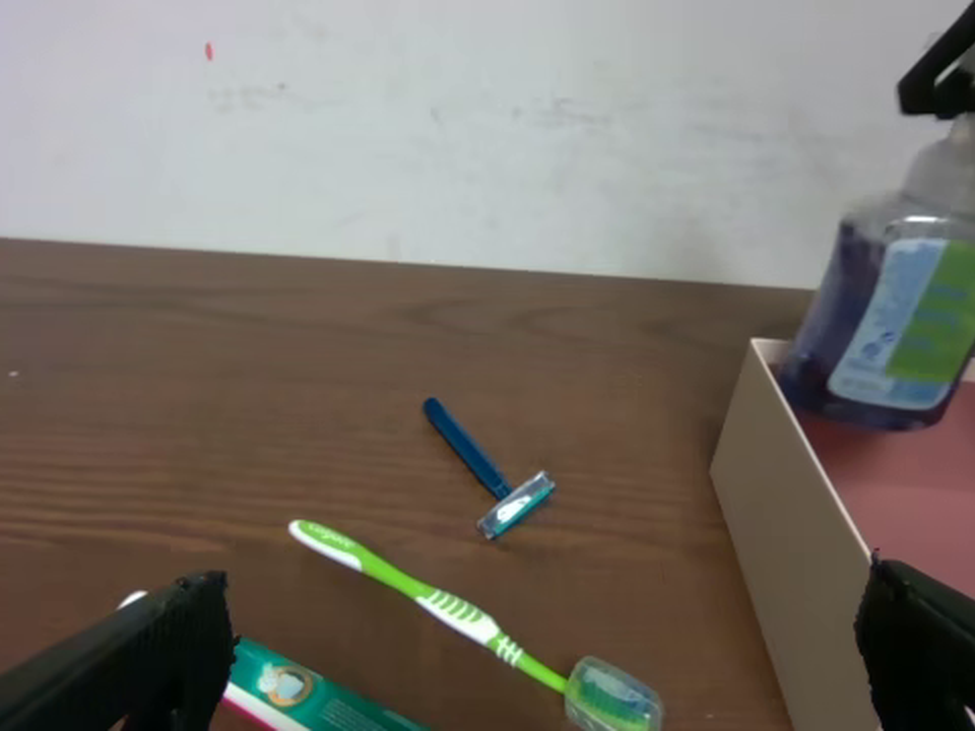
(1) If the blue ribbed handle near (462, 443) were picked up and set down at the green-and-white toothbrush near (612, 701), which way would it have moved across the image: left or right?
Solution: Right.
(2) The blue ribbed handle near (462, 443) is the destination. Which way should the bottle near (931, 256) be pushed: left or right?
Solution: Left.
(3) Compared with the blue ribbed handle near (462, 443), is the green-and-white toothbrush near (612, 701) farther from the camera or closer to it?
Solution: Closer.
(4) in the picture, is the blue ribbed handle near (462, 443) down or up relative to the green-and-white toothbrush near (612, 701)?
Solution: Up.
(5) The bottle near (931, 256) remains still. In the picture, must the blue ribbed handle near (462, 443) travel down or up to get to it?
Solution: Up.
